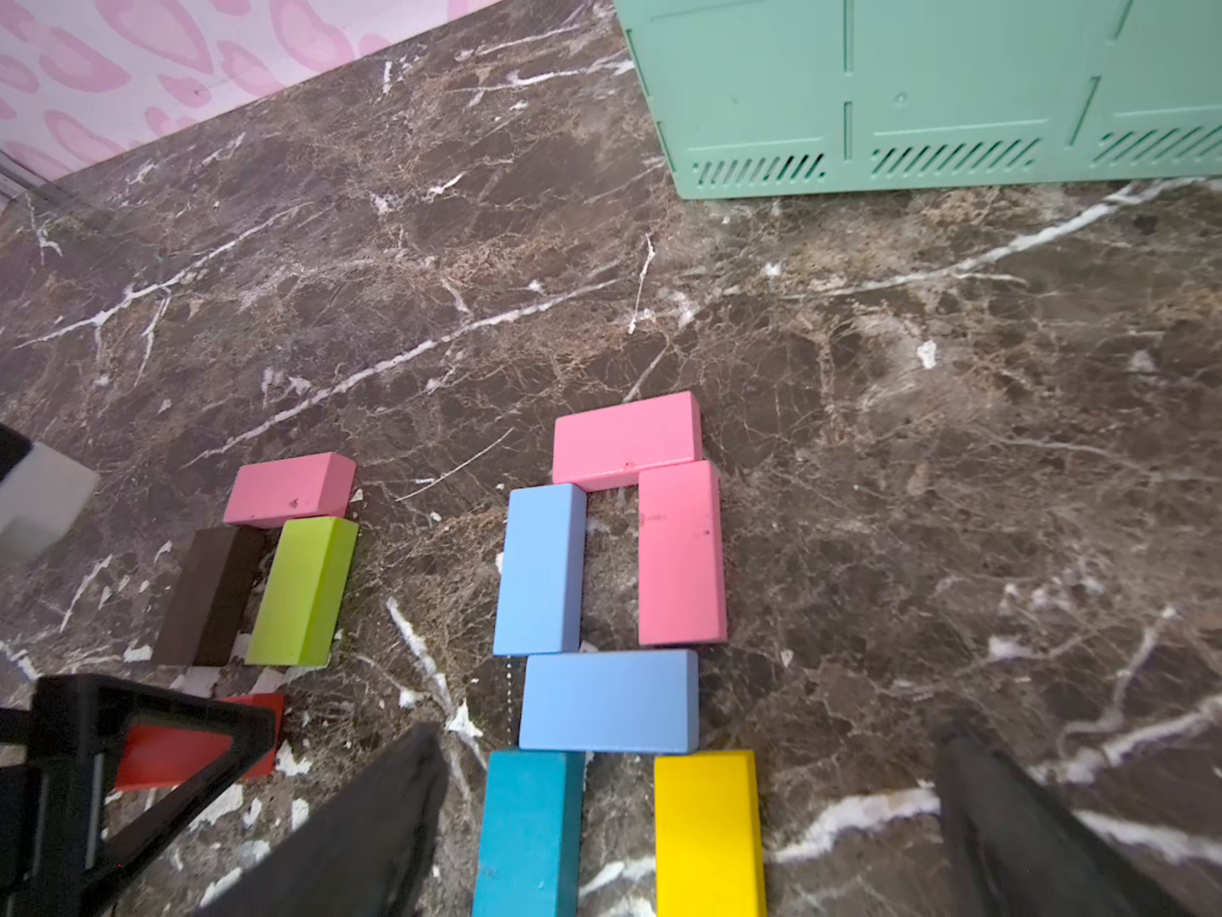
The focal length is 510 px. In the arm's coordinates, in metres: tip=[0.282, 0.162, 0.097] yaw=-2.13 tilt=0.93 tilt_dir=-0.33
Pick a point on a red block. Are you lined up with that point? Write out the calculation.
Red block: at (165, 753)
Where the gripper would land, going straight down: (764, 738)
Error right in the image: about -0.236 m
Error up in the image: about -0.007 m
Image right, in the arm's axes = (cos(yaw), sin(yaw)) = (cos(-2.13), sin(-2.13)) = (-0.531, -0.848)
Image up, in the arm's axes = (-sin(yaw), cos(yaw)) = (0.848, -0.531)
Move = error right * image right + error up * image up = -0.236 * (-0.531, -0.848) + (-0.007) * (0.848, -0.531) = (0.119, 0.204) m
Goal = tip + move = (0.282, 0.162) + (0.119, 0.204) = (0.401, 0.366) m
Length of the move = sqrt(0.119^2 + 0.204^2) = 0.236 m
Lined up (within 0.02 m)? 0.236 >= 0.02, so no
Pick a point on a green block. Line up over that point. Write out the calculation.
Green block: at (292, 628)
Where the gripper would land, going straight down: (764, 738)
Error right in the image: about -0.199 m
Error up in the image: about 0.037 m
Image right, in the arm's axes = (cos(yaw), sin(yaw)) = (cos(-2.13), sin(-2.13)) = (-0.531, -0.848)
Image up, in the arm's axes = (-sin(yaw), cos(yaw)) = (0.848, -0.531)
Move = error right * image right + error up * image up = -0.199 * (-0.531, -0.848) + 0.037 * (0.848, -0.531) = (0.137, 0.149) m
Goal = tip + move = (0.282, 0.162) + (0.137, 0.149) = (0.419, 0.311) m
Length of the move = sqrt(0.137^2 + 0.149^2) = 0.202 m
Lined up before moving (within 0.02 m)? 0.202 >= 0.02, so no
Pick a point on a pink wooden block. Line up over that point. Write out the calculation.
Pink wooden block: at (292, 488)
Where the gripper would land, going straight down: (764, 738)
Error right in the image: about -0.220 m
Error up in the image: about 0.098 m
Image right, in the arm's axes = (cos(yaw), sin(yaw)) = (cos(-2.13), sin(-2.13)) = (-0.531, -0.848)
Image up, in the arm's axes = (-sin(yaw), cos(yaw)) = (0.848, -0.531)
Move = error right * image right + error up * image up = -0.220 * (-0.531, -0.848) + 0.098 * (0.848, -0.531) = (0.200, 0.135) m
Goal = tip + move = (0.282, 0.162) + (0.200, 0.135) = (0.482, 0.297) m
Length of the move = sqrt(0.200^2 + 0.135^2) = 0.241 m
Lined up before moving (within 0.02 m)? 0.241 >= 0.02, so no
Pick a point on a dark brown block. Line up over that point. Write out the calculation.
Dark brown block: at (211, 594)
Where the gripper would land, going straight down: (764, 738)
Error right in the image: about -0.254 m
Error up in the image: about 0.053 m
Image right, in the arm's axes = (cos(yaw), sin(yaw)) = (cos(-2.13), sin(-2.13)) = (-0.531, -0.848)
Image up, in the arm's axes = (-sin(yaw), cos(yaw)) = (0.848, -0.531)
Move = error right * image right + error up * image up = -0.254 * (-0.531, -0.848) + 0.053 * (0.848, -0.531) = (0.180, 0.187) m
Goal = tip + move = (0.282, 0.162) + (0.180, 0.187) = (0.462, 0.349) m
Length of the move = sqrt(0.180^2 + 0.187^2) = 0.260 m
Lined up before moving (within 0.02 m)? 0.260 >= 0.02, so no
